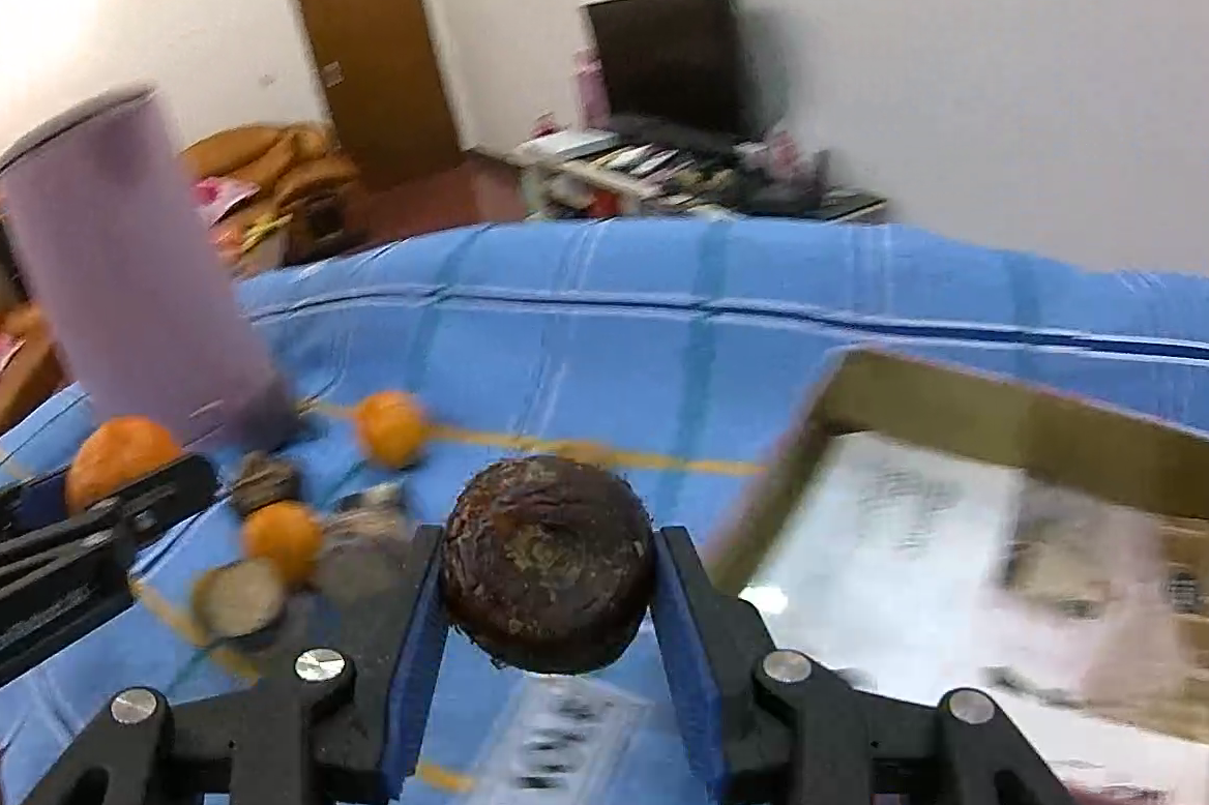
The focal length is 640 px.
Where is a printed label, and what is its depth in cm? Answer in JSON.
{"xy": [528, 796], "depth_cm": 15.5}
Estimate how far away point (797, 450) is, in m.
0.210
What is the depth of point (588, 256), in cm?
34.0
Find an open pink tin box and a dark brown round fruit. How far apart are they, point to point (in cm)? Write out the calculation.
Open pink tin box: at (1047, 548), depth ≈ 17.5 cm
Dark brown round fruit: at (548, 563), depth ≈ 9.9 cm
Difference across the image ≈ 18.7 cm
Depth difference = 17.5 - 9.9 = 7.6 cm
Total distance = √(difference across the image² + depth difference²) = √(18.7² + 7.6²) = 20.2 cm
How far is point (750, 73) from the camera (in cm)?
150.0
